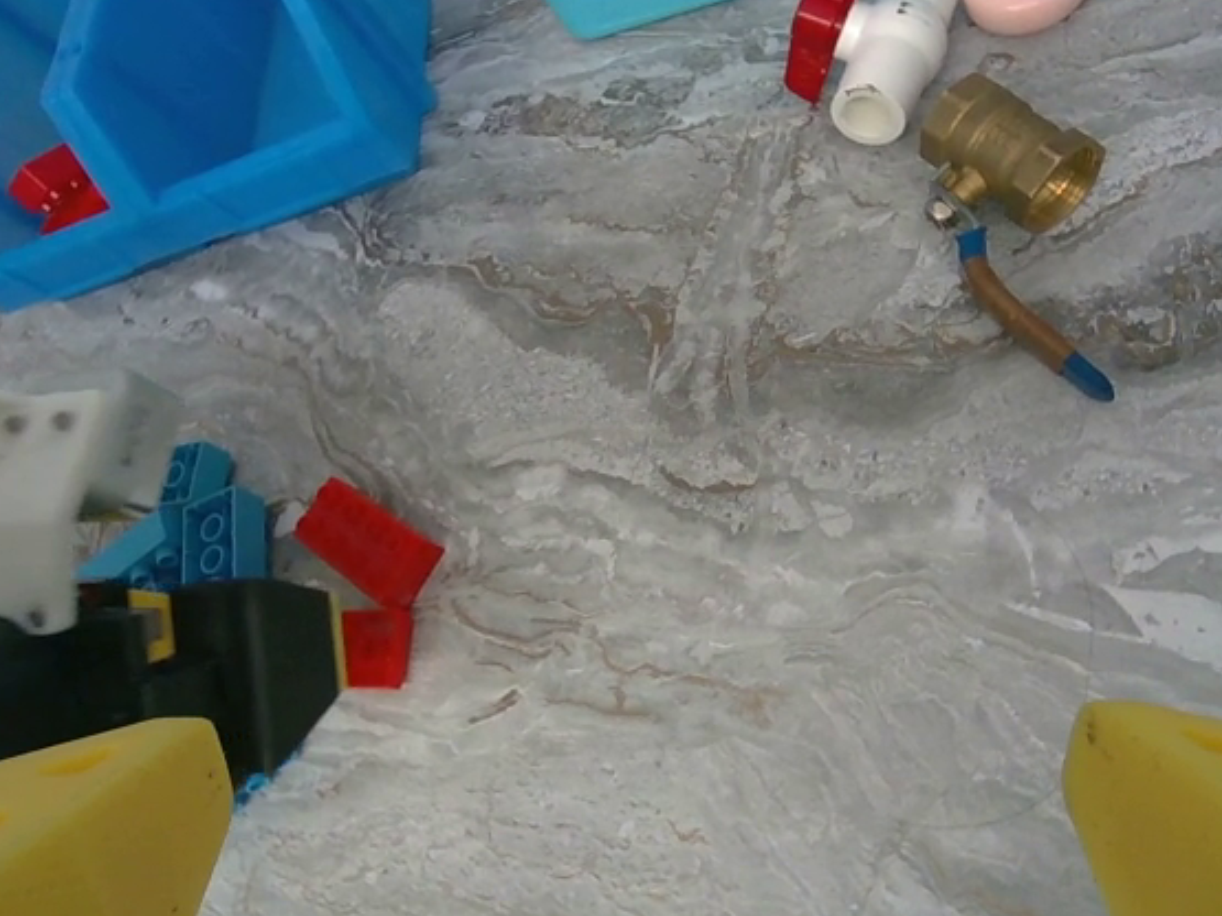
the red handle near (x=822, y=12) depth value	34.8 cm
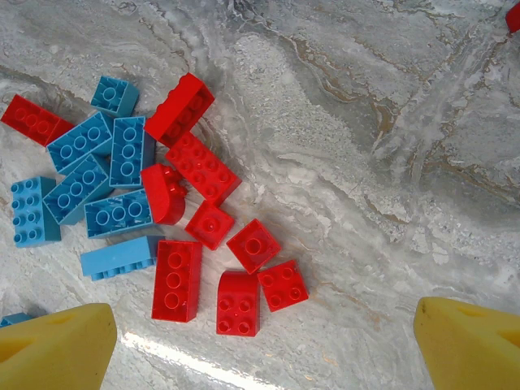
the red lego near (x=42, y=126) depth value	30.8 cm
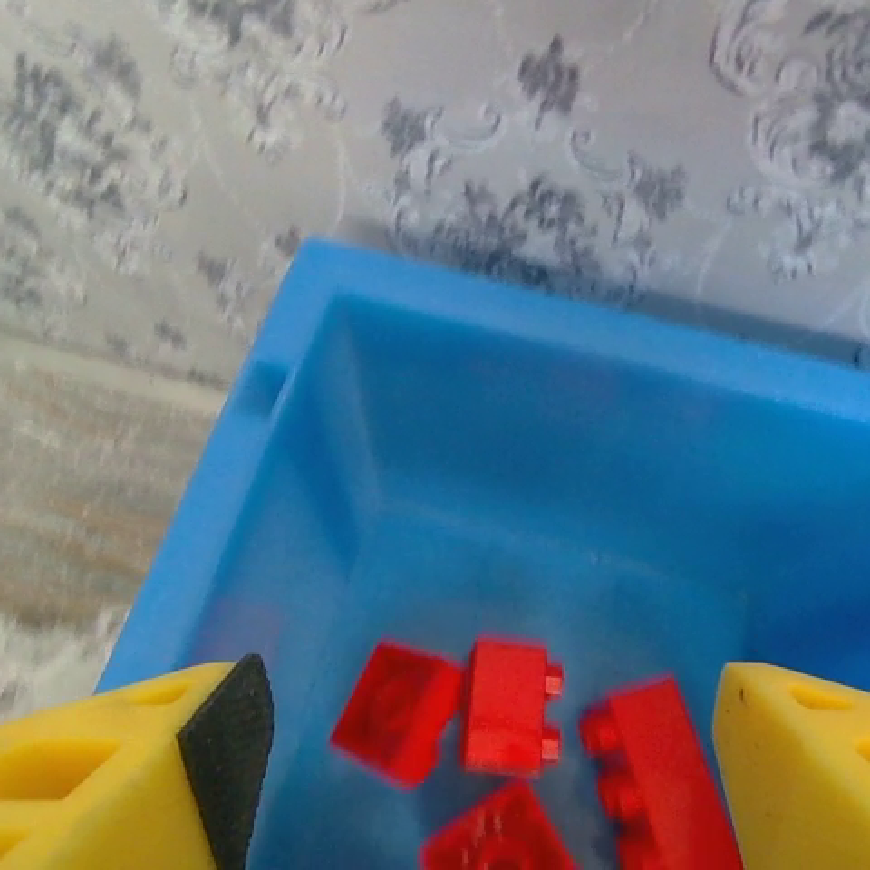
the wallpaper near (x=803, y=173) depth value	13.0 cm
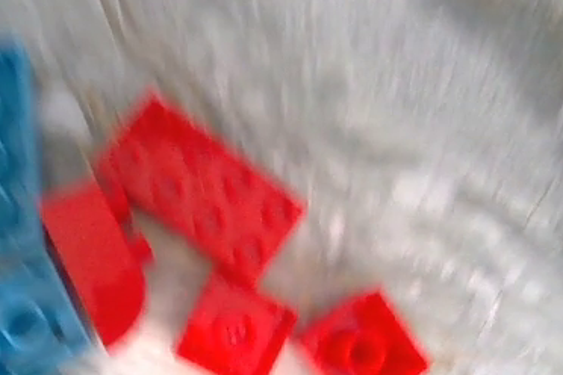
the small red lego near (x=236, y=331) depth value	19.4 cm
